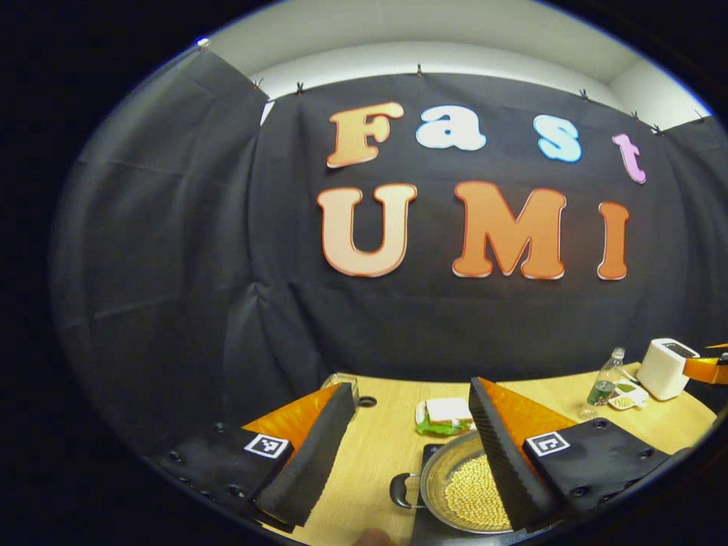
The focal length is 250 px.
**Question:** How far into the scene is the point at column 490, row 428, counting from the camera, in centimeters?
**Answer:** 7.3

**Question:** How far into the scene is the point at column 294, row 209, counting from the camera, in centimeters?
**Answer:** 83.5

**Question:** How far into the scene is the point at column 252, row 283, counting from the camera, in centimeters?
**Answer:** 78.4

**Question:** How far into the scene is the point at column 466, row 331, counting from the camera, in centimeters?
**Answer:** 67.0

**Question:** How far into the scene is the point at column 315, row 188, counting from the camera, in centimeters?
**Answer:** 80.0

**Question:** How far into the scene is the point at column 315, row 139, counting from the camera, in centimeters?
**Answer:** 78.0

